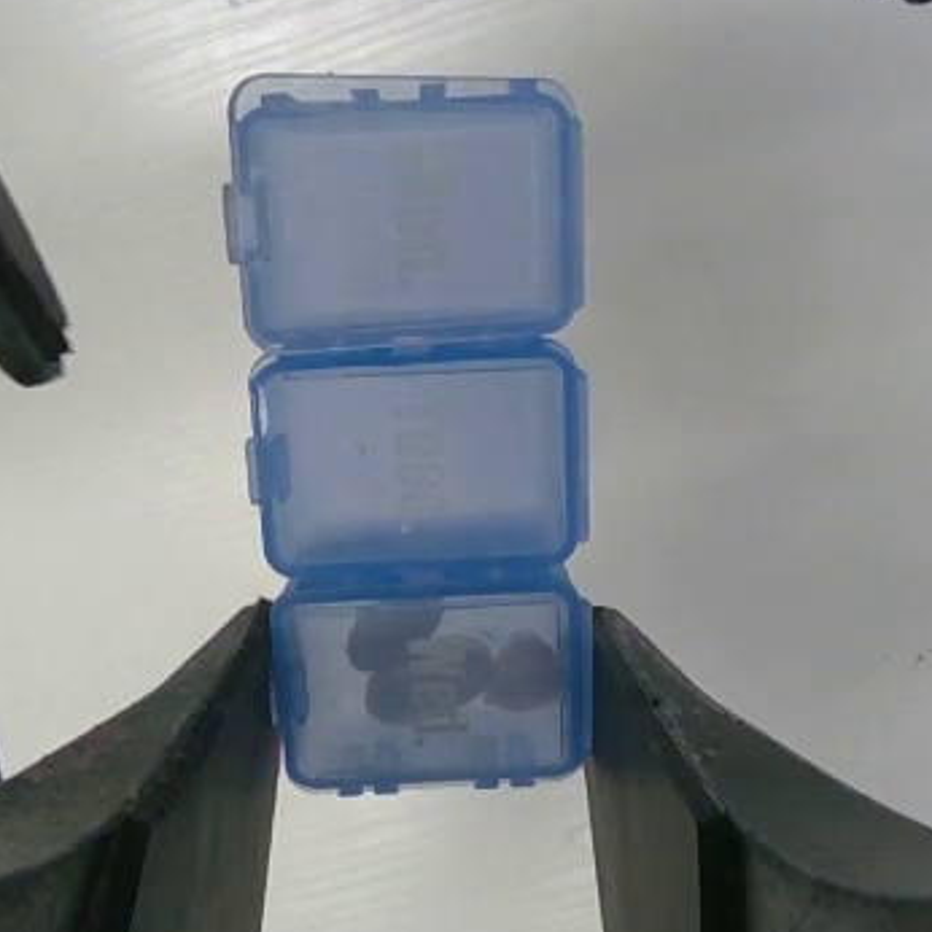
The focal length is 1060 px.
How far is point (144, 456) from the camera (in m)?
0.31
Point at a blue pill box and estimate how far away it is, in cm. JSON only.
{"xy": [402, 208], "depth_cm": 11.8}
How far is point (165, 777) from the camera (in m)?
0.09
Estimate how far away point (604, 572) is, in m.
0.30
